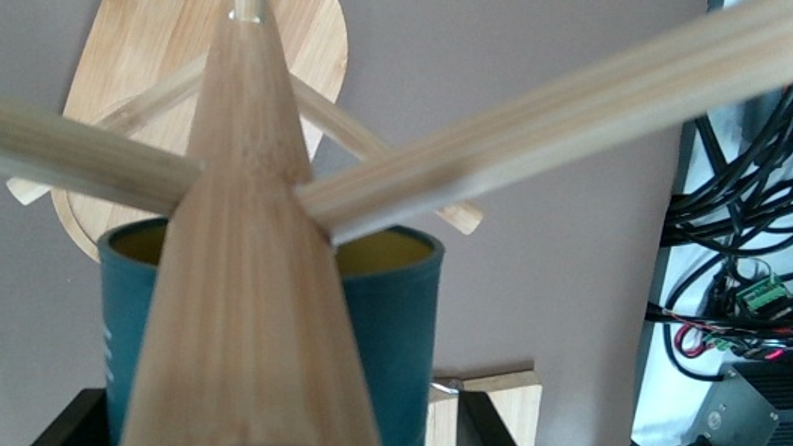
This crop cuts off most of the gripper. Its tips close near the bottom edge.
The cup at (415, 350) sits 11.6 centimetres from the camera.
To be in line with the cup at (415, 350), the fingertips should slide 2.9 centimetres right.
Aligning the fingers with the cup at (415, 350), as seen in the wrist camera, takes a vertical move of 3.7 centimetres up.
